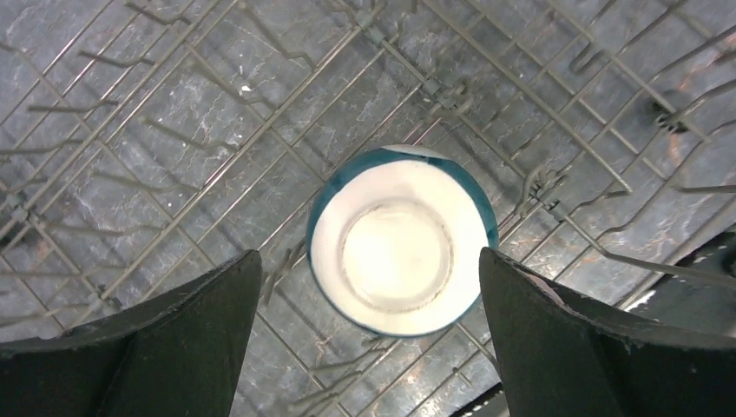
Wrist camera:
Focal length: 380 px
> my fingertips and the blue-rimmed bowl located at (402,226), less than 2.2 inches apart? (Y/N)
Y
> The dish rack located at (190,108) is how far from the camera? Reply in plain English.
It's 13.2 inches away.
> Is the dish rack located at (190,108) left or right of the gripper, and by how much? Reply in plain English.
6.4 inches left, roughly.
